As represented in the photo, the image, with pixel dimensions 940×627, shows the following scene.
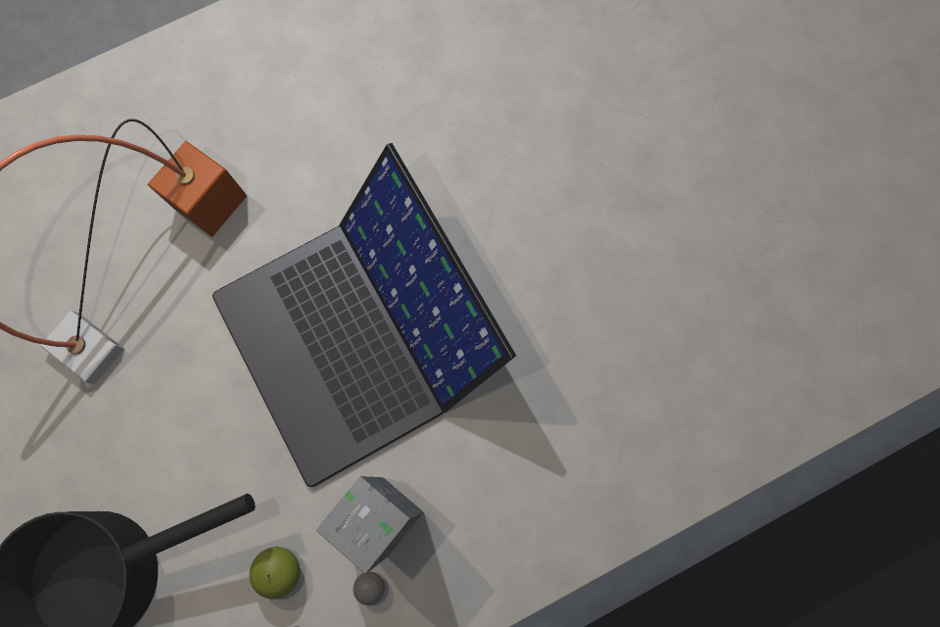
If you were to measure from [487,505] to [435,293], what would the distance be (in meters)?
0.29

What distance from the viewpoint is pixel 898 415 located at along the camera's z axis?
6.226ft

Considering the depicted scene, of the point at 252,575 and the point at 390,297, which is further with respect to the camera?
the point at 390,297

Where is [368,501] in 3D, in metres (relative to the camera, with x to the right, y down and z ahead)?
(-0.108, 0.200, 0.799)

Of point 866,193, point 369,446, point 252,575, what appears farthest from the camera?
point 866,193

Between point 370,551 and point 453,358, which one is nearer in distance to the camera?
point 370,551

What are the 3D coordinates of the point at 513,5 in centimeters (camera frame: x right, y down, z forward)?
(6.7, -47.3, 115.0)

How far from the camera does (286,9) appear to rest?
1.15m

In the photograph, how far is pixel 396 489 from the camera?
978 mm

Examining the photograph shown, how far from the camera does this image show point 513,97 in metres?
1.11

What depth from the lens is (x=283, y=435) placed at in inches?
39.29

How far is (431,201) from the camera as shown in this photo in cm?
108.1

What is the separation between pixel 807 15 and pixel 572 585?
0.91m

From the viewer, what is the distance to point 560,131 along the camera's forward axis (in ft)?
3.62

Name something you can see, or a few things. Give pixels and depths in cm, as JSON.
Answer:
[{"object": "ball", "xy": [368, 588], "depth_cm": 92.8}, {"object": "box", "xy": [369, 521], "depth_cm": 79.5}]

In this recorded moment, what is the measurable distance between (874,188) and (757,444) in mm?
413

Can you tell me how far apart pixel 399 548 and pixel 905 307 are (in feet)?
2.51

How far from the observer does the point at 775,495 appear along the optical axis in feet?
6.10
